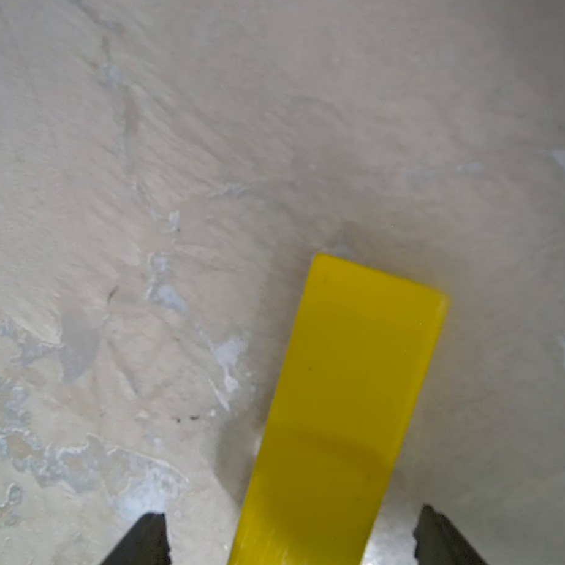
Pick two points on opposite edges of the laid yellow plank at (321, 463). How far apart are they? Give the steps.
Physical span ≈ 2.9 cm
Edges: (262, 444), (386, 485)
Apparent span = √((386 - 262)² + (485 - 444)²) = 131 px
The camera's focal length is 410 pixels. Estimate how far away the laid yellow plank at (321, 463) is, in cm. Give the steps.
Depth = focal length × physical span / apparent span = 410 × 2.9 / 131 = 9.1 cm
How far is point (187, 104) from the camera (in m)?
0.109
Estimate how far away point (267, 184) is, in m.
0.106
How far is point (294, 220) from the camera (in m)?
0.105
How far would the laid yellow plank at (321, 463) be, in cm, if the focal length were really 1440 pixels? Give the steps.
Depth = focal length × physical span / apparent span = 1440 × 2.9 / 131 = 31.9 cm
